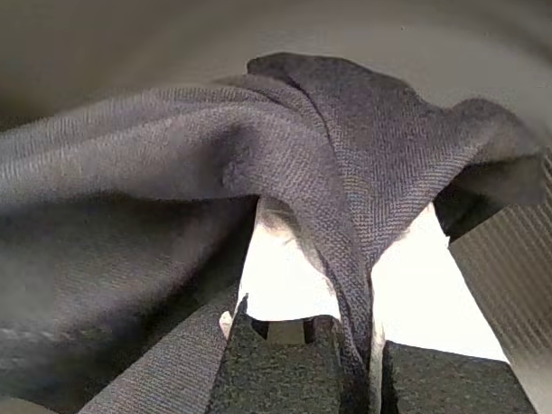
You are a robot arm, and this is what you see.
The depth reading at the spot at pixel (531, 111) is 530 mm.
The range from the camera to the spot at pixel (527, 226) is 551 mm.
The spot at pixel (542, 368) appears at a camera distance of 566 mm.
